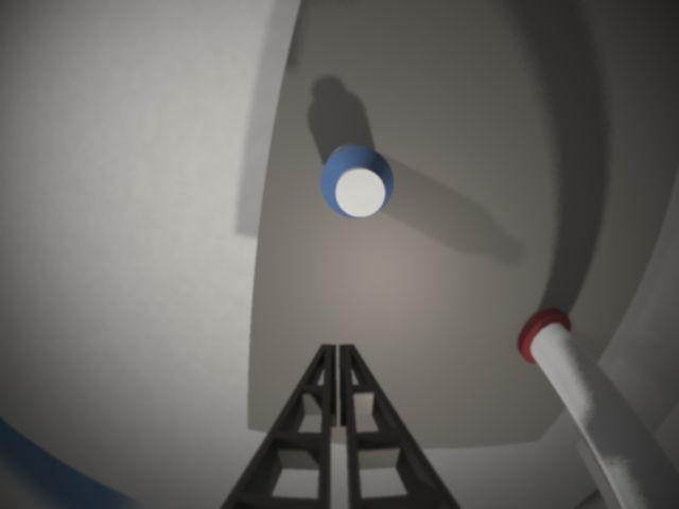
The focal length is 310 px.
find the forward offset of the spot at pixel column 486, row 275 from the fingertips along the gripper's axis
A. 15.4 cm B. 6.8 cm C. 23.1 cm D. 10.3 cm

C

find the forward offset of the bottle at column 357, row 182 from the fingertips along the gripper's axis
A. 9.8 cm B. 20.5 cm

A

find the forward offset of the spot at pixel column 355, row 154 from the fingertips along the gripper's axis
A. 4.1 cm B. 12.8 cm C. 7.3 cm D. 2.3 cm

B

